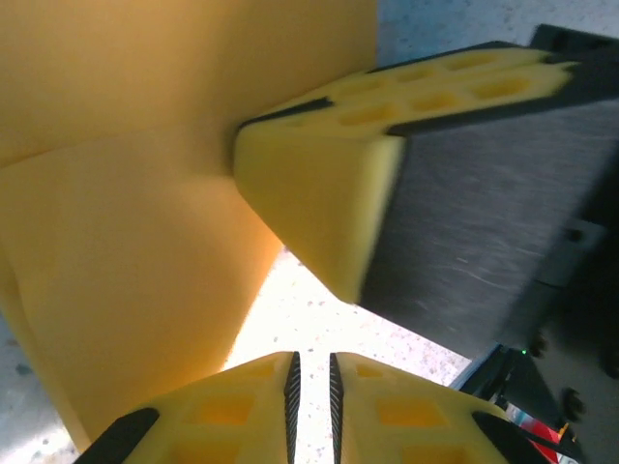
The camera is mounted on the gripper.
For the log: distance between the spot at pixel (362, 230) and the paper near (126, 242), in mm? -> Roughly 49 millimeters.
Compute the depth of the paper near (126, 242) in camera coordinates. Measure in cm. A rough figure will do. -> 8 centimeters.
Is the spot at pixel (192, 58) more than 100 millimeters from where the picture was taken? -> No
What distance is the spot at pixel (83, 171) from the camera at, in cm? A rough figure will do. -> That's 7 centimeters.
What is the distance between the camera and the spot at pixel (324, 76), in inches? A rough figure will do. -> Looks like 4 inches.
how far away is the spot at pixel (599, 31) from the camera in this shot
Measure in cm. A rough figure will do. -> Somewhere near 23 centimeters.
